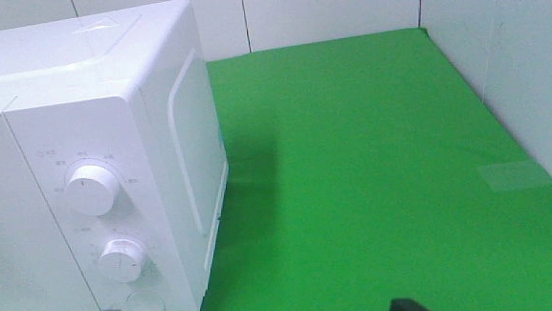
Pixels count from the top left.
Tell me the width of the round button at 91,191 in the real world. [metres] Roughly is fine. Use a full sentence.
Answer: Side to side, the width of the round button at 91,191 is about 0.03 metres.
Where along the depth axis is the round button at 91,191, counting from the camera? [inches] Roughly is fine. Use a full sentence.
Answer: Seen from the camera, the round button at 91,191 lies at a depth of 14 inches.
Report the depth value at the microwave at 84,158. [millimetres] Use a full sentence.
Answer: The microwave at 84,158 is at a depth of 354 millimetres.
